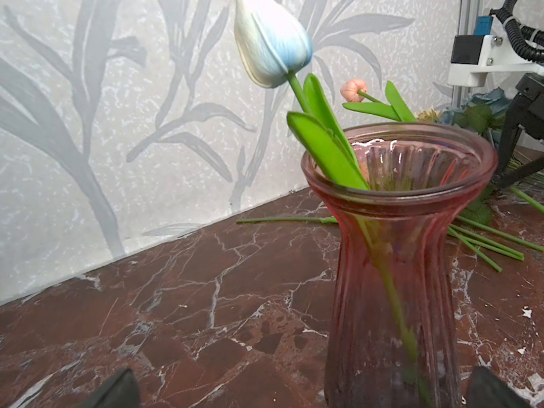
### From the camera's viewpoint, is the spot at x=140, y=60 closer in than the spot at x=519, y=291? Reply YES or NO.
NO

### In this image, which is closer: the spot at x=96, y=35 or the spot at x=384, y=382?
spot at x=384, y=382

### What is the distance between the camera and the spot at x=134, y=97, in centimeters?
50.9

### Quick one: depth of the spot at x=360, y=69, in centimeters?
66.3

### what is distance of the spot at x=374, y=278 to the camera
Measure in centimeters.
18.1

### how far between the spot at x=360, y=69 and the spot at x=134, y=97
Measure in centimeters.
42.9

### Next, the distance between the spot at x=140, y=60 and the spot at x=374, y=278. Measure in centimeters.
46.3

